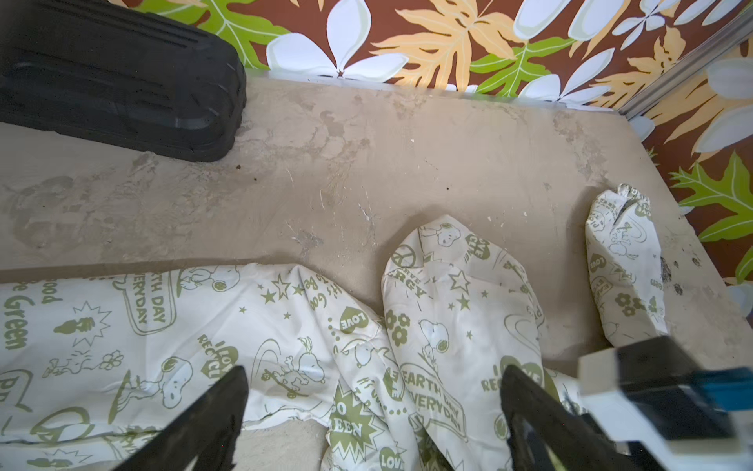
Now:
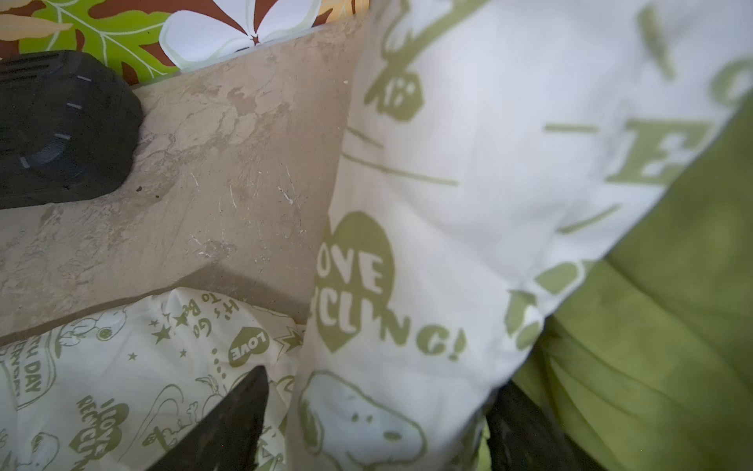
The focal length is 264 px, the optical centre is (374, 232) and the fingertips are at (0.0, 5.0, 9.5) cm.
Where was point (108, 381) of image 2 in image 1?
[219, 326]
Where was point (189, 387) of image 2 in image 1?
[286, 343]
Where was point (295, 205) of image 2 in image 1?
[371, 222]
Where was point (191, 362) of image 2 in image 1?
[298, 324]
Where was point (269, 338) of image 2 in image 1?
[368, 318]
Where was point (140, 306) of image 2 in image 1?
[249, 270]
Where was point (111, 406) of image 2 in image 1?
[223, 346]
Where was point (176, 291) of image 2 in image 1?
[299, 267]
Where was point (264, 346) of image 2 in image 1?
[365, 323]
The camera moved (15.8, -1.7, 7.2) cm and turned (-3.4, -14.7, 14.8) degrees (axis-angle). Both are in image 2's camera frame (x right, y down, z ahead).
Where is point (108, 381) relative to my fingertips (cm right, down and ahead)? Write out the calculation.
In image 1: (219, 326)
Lens distortion: small
With the camera's turn undone = (219, 326) rotated by (3.4, 14.7, -14.8) degrees = (324, 325)
Disparity in x = 324 - 108 = 216 px
Pixels from centre = 324 - 374 = -50 px
Depth = (focal length * move right - pixels from centre * move ahead) / disparity = (264 * 15.8 - (-50) * 7.2) / 216 = (4171.2 - (-360)) / 216 = 4531.2 / 216 = 21.0 cm
Right of the camera: about -21.2 cm
Down from the camera: about 11.1 cm
Offset = (right, down, depth) - fingertips = (-21.2, 11.1, 21.0) - (0.0, 5.0, 9.5) = (-21.2, 6.1, 11.5) cm
Between the fingers? no
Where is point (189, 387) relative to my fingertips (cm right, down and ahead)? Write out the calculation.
In image 1: (286, 343)
Lens distortion: small
With the camera's turn undone = (286, 343) rotated by (3.4, 14.7, -14.8) degrees = (384, 331)
Disparity in x = 384 - 189 = 195 px
Pixels from centre = 384 - 374 = 10 px
Depth = (focal length * move right - pixels from centre * move ahead) / disparity = (264 * 15.8 - 10 * 7.2) / 195 = (4171.2 - 72) / 195 = 4099.2 / 195 = 21.0 cm
Right of the camera: about -14.8 cm
Down from the camera: about 11.5 cm
Offset = (right, down, depth) - fingertips = (-14.8, 11.5, 21.0) - (0.0, 5.0, 9.5) = (-14.8, 6.5, 11.5) cm
Between the fingers? no
